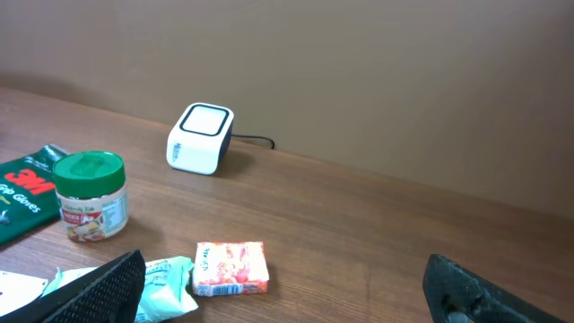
Is the width of the red packet near column 230, row 270 shorter than 10cm? Yes or no?

Yes

I'm trying to figure out the layout here. Is the small container near column 88, row 170 on the left or the right of the red packet near column 230, row 270 in the photo?

Left

If the robot picked up the teal packet near column 166, row 301 and carried it over to the small container near column 88, row 170, would it move up or down in the image?

Up

To head to the red packet near column 230, row 270, should the small container near column 88, row 170 move down or up in the image?

Down

For the teal packet near column 166, row 301 to end up horizontally centred in the image, which way sideways does it need to move?

Right

